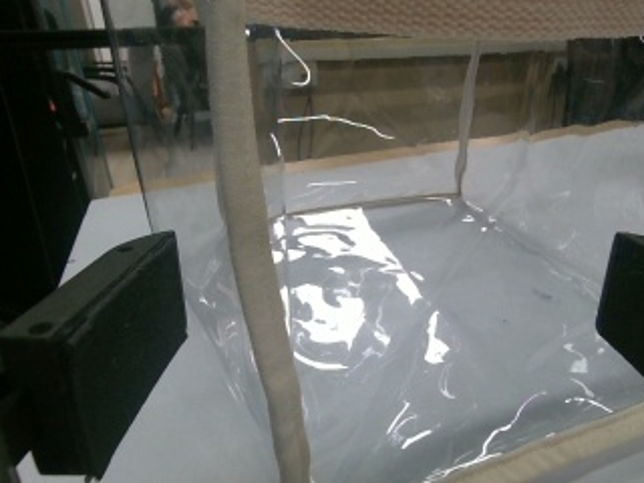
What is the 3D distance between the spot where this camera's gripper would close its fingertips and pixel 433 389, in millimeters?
101

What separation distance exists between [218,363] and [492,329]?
0.139 meters

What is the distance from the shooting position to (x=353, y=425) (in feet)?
0.569

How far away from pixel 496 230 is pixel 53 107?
1.320 metres

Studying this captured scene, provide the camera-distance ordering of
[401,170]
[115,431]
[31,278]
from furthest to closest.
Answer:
[31,278], [401,170], [115,431]

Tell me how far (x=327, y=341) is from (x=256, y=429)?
5.7 centimetres

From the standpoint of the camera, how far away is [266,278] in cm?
11.5

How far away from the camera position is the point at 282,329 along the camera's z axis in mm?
119

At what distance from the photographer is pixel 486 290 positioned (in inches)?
9.95

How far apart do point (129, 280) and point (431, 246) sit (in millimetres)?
255

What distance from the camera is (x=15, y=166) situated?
1.094m

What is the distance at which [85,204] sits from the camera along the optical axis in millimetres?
1413

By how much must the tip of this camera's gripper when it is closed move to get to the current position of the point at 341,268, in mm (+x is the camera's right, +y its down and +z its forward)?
(-3, 11, 169)

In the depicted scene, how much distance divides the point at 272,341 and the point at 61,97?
4.732ft

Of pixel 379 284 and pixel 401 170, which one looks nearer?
pixel 379 284

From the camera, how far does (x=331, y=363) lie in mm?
205

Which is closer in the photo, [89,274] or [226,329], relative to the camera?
[89,274]

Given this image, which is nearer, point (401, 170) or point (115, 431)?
point (115, 431)

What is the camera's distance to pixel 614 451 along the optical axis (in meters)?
0.155

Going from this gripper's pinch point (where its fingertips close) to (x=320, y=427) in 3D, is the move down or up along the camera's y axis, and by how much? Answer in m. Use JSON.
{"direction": "down", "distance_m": 0.067}

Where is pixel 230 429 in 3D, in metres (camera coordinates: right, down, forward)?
(-0.037, 0.077, 0.179)

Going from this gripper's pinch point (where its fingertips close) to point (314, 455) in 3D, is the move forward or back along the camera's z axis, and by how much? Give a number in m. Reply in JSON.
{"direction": "forward", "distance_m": 0.051}

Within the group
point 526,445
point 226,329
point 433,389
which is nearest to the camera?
point 526,445

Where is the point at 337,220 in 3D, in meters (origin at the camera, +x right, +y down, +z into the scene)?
(0.013, -0.017, 0.348)

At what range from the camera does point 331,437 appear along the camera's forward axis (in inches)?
6.65

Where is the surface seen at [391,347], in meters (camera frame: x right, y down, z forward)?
(0.034, 0.052, 0.213)

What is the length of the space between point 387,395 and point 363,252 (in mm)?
128
